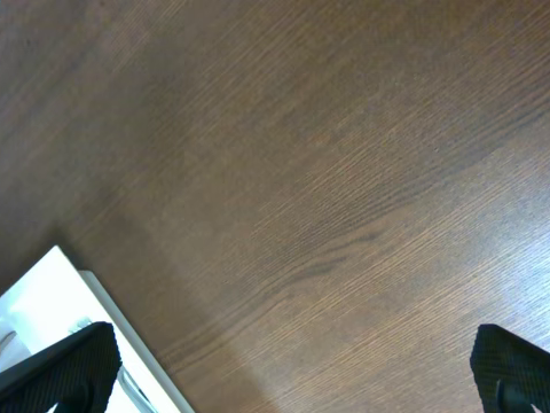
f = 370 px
In the real scene, the spot at column 317, row 102 and the spot at column 421, row 38 are separated by 9.8 centimeters, point to point.
In the real scene, the spot at column 78, row 31 and the spot at column 150, row 201 are separated by 18.3 centimeters, point to point.
In the real scene, the spot at column 410, row 209 and the spot at column 480, row 109 are separated by 9.7 centimeters, point to point.
The spot at column 78, row 31 appears at a camera distance of 37.2 centimeters.
From the viewpoint of this photo, the spot at column 480, row 109 is 29.1 centimeters away.
